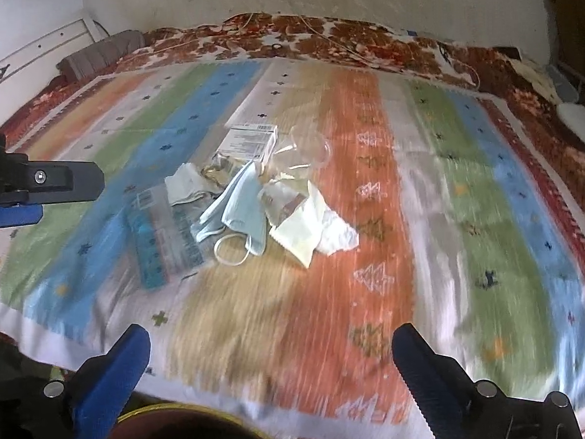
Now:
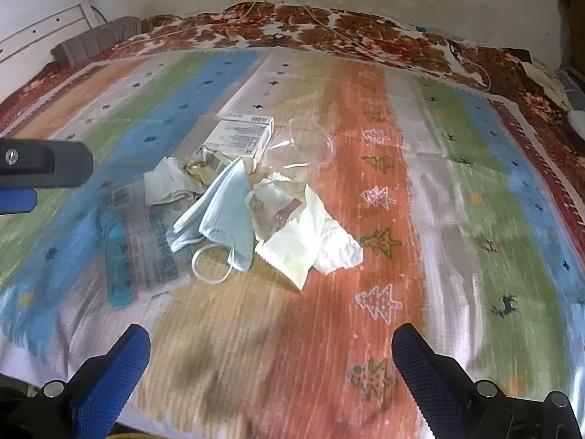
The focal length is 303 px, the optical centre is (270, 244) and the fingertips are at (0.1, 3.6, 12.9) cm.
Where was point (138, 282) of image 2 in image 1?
[168, 268]
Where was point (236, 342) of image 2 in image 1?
[255, 311]
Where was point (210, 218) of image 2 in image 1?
[230, 211]
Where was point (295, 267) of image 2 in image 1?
[302, 248]
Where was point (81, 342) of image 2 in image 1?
[118, 323]
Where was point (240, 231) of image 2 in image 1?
[255, 221]
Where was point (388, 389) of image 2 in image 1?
[385, 349]
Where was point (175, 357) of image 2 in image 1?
[204, 327]
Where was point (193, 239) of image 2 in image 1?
[215, 230]
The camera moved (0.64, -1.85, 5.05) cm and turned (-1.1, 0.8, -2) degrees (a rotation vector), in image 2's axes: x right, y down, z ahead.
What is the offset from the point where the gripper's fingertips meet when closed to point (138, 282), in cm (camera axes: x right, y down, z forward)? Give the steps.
Match in image 1: (168, 268)
Lens distortion: too large to triangulate
Estimated depth ≈ 25.0 cm
Right of the camera ≈ -11.7 cm
Down from the camera ≈ 3.4 cm
Offset = (right, down, depth) - fingertips = (-11.7, 3.4, 25.0) - (0.1, 3.6, 12.9) = (-11.8, -0.2, 12.1) cm
Would closing now pinch that exact spot? no
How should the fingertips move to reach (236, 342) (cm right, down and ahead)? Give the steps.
Match in image 1: (255, 311)
Lens distortion: small
With the camera's turn undone = (255, 311) rotated by (1.1, -0.8, 2) degrees = (249, 304)
Shift in y = 304 - 342 = -38 px
Pixels from centre = 304 - 244 = 60 px
Depth = (focal length × move down - pixels from centre × move ahead) / shift = (303 × (-1.85) - 60 × 5.05) / (-38) = (-560.55 - 303) / (-38) = -863.55 / (-38) = 22.7 cm
Right of the camera ≈ -2.7 cm
Down from the camera ≈ 7.7 cm
Offset = (right, down, depth) - fingertips = (-2.7, 7.7, 22.7) - (0.1, 3.6, 12.9) = (-2.8, 4.1, 9.8) cm
Would closing now pinch that exact spot? no
